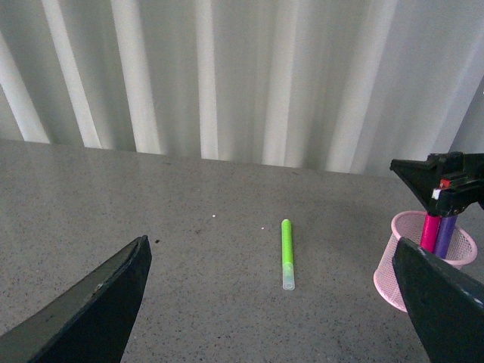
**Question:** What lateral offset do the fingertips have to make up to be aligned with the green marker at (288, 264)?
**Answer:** right 5.7 cm

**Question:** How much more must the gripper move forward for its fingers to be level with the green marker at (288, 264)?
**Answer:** approx. 23.3 cm

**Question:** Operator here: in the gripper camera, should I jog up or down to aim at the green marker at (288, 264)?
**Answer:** down

